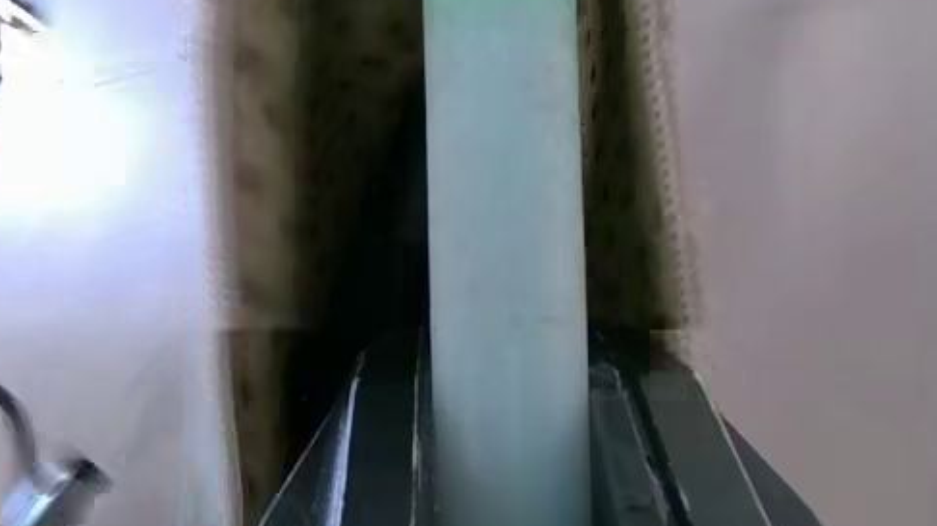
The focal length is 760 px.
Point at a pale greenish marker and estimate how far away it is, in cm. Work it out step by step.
Pixel: (508, 324)
Edge pixels: (430, 279), (583, 275)
Size in the image = sqrt((583 - 430)**2 + (279 - 275)**2) = 153 px
True size ~ 1.4 cm
Depth = focal length * true size / size in the image = 760 * 1.4 / 153 = 7.0 cm
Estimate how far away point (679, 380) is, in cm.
7.2
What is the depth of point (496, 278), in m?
0.068
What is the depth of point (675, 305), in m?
0.080
